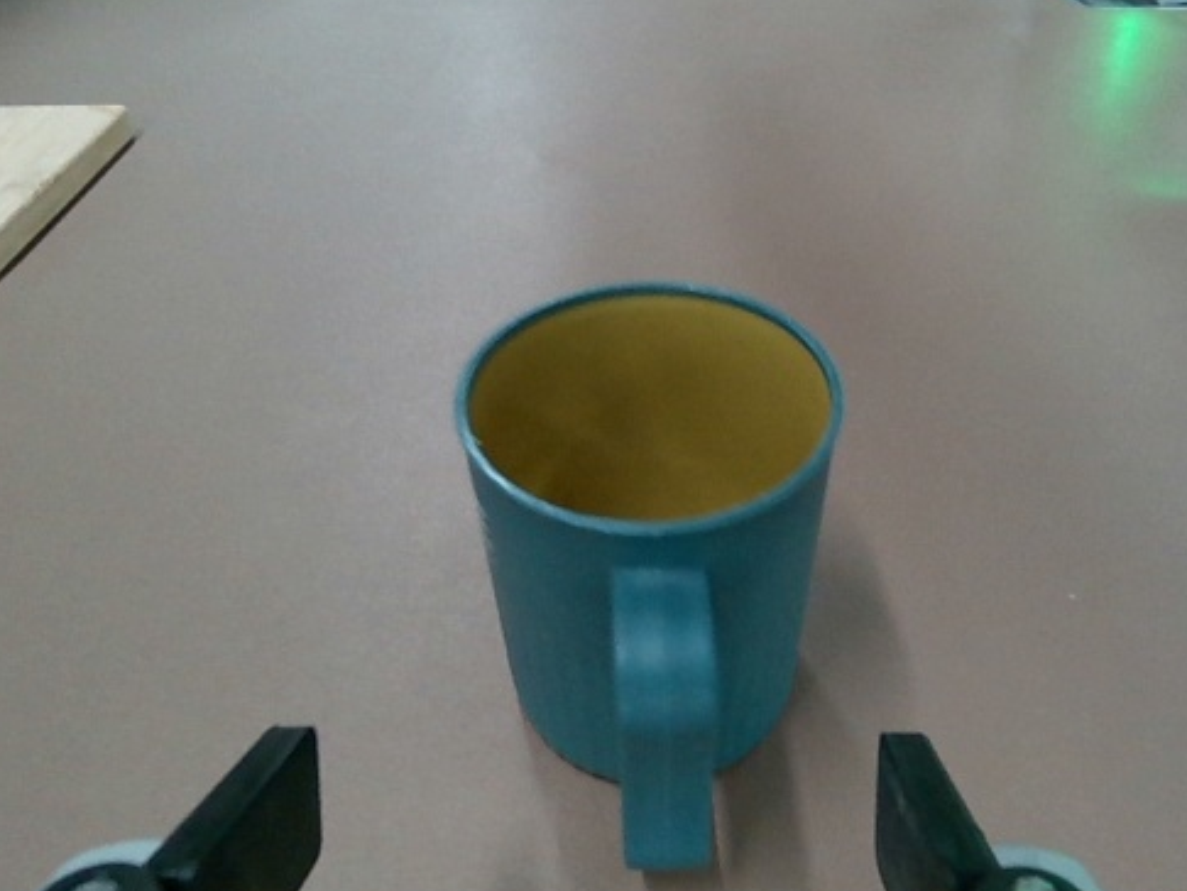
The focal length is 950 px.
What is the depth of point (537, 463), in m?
0.235
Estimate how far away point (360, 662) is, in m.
0.261
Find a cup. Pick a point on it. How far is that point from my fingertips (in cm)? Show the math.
Where the fingertips would meet: pixel (601, 748), depth ≈ 16.4 cm
Cup: pixel (649, 427), depth ≈ 25.4 cm
Forward = object depth - fingertip depth = 25.4 - 16.4 = 9.0 cm
Right of the fingertips ≈ 0.7 cm
Down from the fingertips ≈ -5.2 cm
Total distance = √(forward² + right² + down²) = √(9.0² + 0.7² + (-5.2)²) = 10.4 cm
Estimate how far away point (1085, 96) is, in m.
0.586
